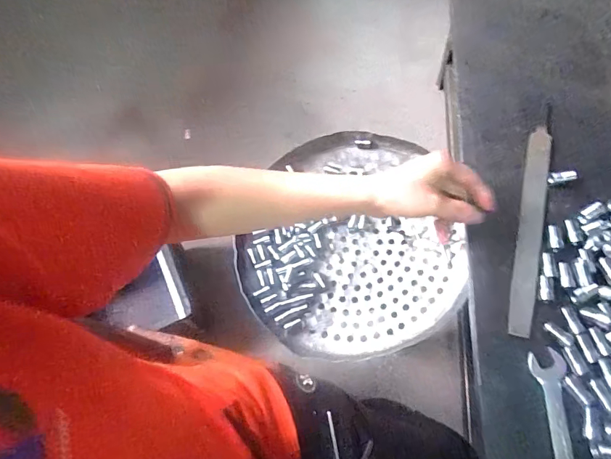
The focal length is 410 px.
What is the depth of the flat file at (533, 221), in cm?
45.8
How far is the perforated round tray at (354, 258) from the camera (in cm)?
66.6
